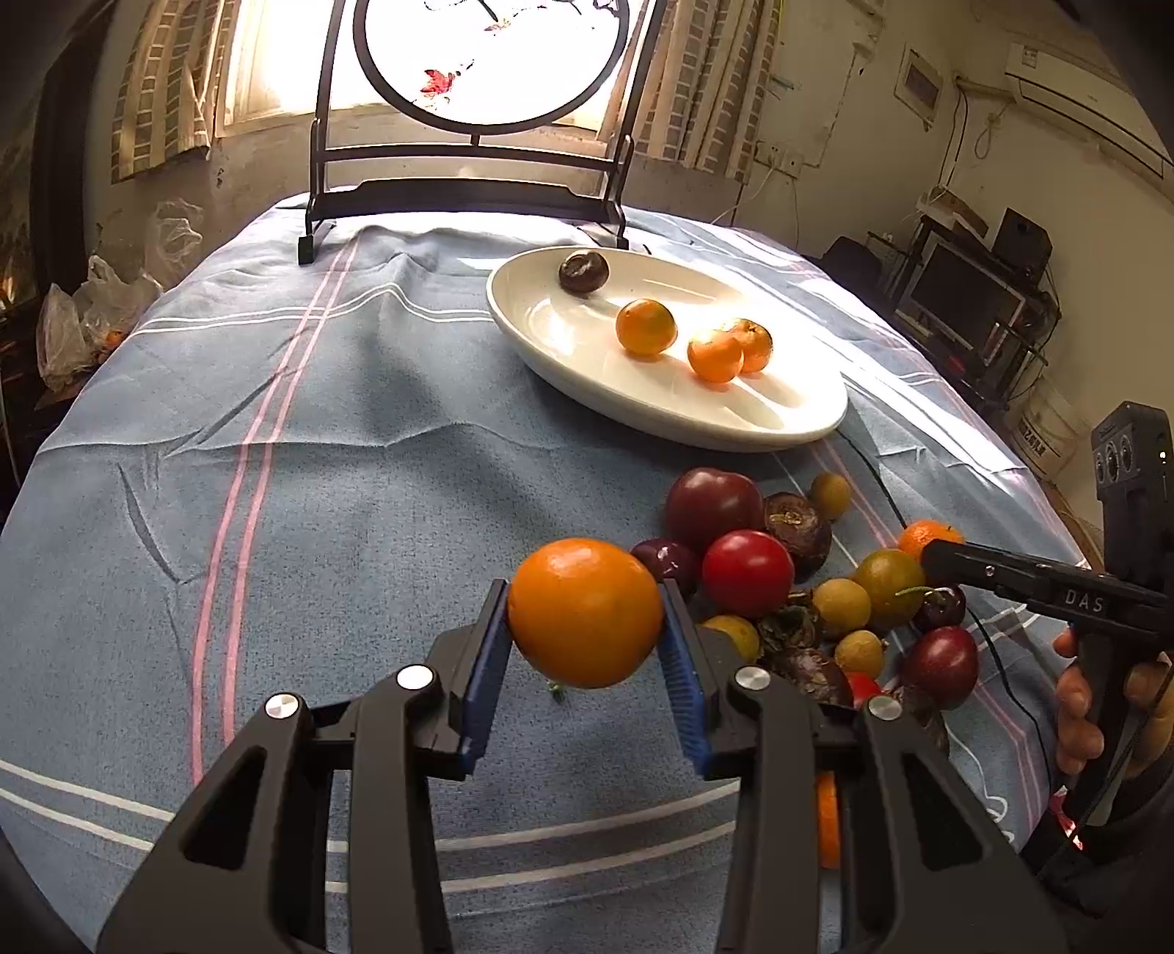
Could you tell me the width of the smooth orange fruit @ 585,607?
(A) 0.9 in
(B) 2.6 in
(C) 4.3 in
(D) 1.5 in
D
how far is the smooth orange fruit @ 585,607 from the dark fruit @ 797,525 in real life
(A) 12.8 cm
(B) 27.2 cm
A
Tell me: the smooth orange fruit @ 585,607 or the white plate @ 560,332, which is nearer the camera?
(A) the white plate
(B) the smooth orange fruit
B
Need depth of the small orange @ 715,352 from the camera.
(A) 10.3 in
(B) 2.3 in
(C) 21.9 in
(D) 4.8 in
A
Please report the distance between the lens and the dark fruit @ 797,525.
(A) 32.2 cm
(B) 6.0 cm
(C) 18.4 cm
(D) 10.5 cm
C
